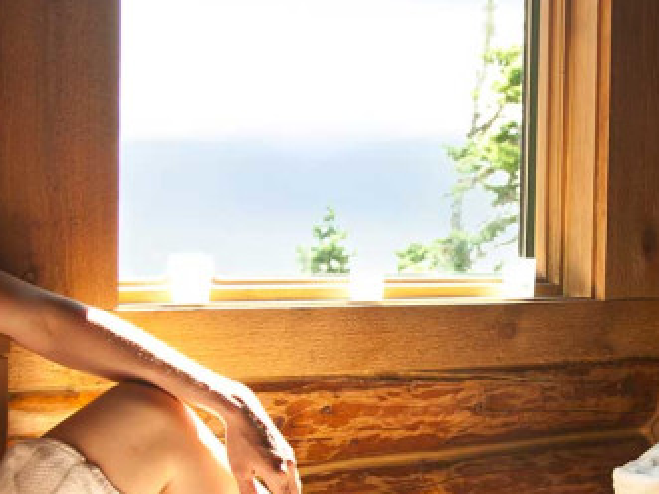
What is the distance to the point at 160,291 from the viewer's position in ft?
7.10

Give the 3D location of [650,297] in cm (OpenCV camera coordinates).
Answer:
(73, 11, 262)

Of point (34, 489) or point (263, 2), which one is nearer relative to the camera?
point (34, 489)

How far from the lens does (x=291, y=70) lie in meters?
2.38

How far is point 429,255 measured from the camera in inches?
100

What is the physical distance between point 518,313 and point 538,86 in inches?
21.2

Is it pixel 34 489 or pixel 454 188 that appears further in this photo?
pixel 454 188

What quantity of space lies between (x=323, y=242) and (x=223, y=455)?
700 millimetres

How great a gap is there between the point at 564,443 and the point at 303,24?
106cm

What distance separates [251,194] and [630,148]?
0.85 metres

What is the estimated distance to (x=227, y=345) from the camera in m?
2.10

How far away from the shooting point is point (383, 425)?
2286mm

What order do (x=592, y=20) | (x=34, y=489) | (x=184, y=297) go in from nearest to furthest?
(x=34, y=489) → (x=184, y=297) → (x=592, y=20)

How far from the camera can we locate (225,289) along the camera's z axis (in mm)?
2245

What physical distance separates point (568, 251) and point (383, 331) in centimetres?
57

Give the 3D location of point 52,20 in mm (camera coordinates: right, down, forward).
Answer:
(-434, -354, 1936)

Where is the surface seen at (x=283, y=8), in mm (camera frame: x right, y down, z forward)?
(-87, -465, 2363)

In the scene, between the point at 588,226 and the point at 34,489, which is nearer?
the point at 34,489

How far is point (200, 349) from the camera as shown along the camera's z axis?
2.07 m

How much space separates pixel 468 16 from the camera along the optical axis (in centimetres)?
260

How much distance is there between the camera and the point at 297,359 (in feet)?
7.14

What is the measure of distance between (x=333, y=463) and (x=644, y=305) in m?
0.85

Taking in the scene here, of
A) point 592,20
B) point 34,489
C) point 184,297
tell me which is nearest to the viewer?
point 34,489
